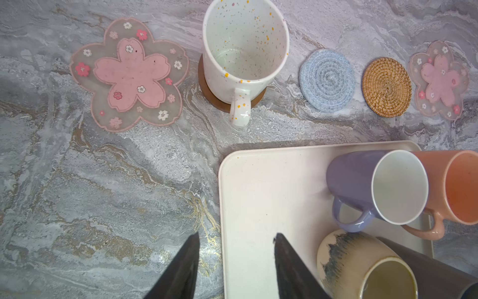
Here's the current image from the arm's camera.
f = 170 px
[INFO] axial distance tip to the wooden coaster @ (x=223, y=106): 19.0 centimeters
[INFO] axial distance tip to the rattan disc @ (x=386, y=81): 26.9 centimeters
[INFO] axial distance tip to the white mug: 18.7 centimeters
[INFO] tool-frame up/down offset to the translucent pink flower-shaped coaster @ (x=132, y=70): up: 7.1 centimeters
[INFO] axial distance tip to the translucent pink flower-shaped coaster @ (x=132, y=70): 20.2 centimeters
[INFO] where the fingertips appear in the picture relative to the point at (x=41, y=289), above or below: above
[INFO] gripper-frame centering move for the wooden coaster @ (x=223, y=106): left: 1.8 centimeters, then up: 2.5 centimeters
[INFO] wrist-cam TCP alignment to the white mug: right: 1.3 centimeters, then up: 11.9 centimeters
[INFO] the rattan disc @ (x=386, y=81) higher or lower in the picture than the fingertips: higher
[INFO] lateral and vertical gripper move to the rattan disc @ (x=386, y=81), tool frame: right: 28.5 centimeters, then up: 4.8 centimeters
